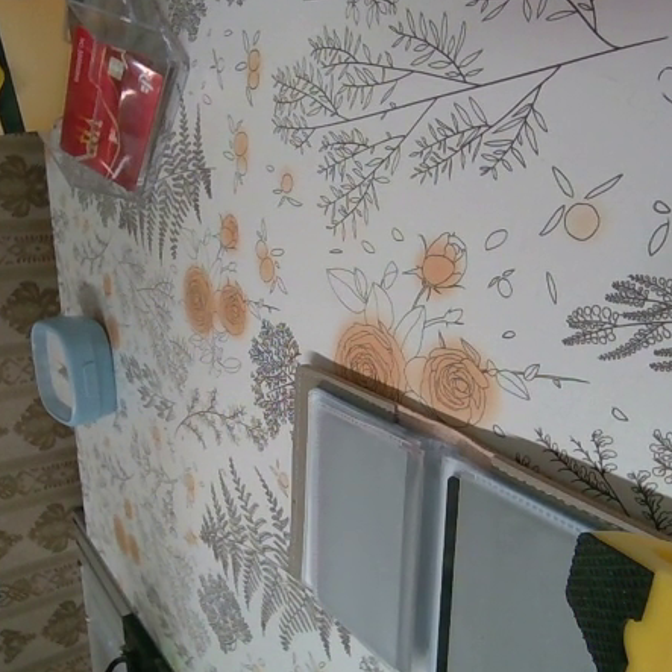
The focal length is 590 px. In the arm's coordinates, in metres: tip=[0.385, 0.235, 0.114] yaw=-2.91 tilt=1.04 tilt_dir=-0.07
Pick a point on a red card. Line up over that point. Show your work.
Red card: at (114, 94)
Where the gripper would land: (626, 439)
Offset right in the picture ≈ -0.271 m
Offset up in the picture ≈ 0.128 m
Picture right, in the arm's axes = (cos(yaw), sin(yaw)) = (cos(-2.91), sin(-2.91)) = (-0.973, -0.230)
Picture up, in the arm's axes = (-sin(yaw), cos(yaw)) = (0.230, -0.973)
Move = offset right × picture right + offset up × picture up = -0.271 × (-0.973, -0.230) + 0.128 × (0.230, -0.973) = (0.293, -0.062) m
Goal = tip + move = (0.385, 0.235) + (0.293, -0.062) = (0.678, 0.173) m
Distance to move = √(0.293² + (-0.062)²) = 0.299 m
Already lined up (within 0.02 m)? 0.299 ≥ 0.02, so no
